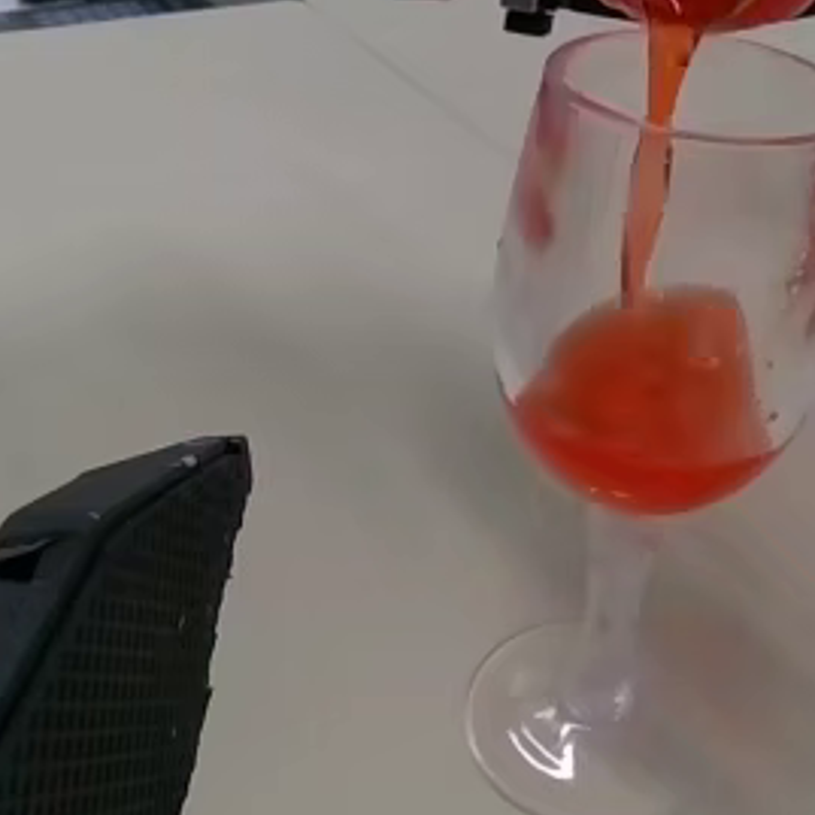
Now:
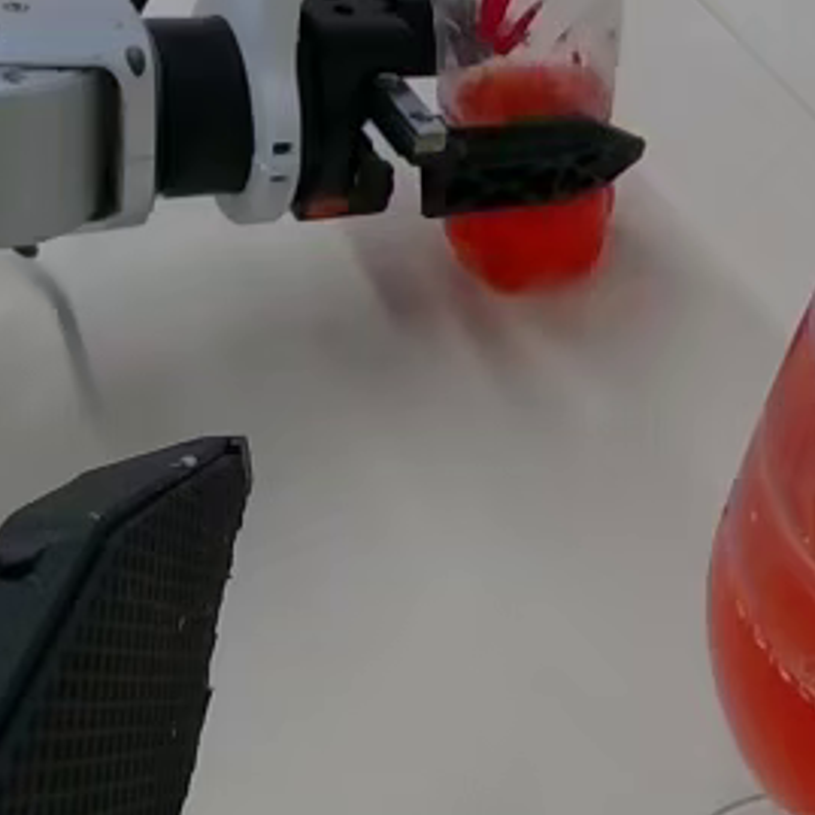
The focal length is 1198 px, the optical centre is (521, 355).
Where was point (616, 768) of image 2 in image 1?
[417, 611]
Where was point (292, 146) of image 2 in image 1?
moved
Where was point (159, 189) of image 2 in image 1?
moved
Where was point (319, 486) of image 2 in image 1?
hidden
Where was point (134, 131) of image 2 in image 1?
moved
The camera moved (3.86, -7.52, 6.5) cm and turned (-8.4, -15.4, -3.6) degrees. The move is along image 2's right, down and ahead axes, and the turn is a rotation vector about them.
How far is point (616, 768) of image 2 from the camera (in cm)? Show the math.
Match in image 1: (417, 611)
Lens distortion: small
With the camera's turn undone = (417, 611) rotated by (8.4, 15.4, 3.6) degrees = (731, 436)
Shift in y = 436 − 768 = -332 px
Pixels from centre = 436 − 355 = 81 px
Depth = (focal length × move down − pixels from centre × move ahead) / shift = (1198 × (-7.52) − 81 × 6.5) / (-332) = (-9008.96 − 526.5) / (-332) = -9535.46 / (-332) = 28.7 cm
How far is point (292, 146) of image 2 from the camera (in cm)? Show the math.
Match in image 1: it moved, so can't triangulate
Depth ≈ 35.2 cm
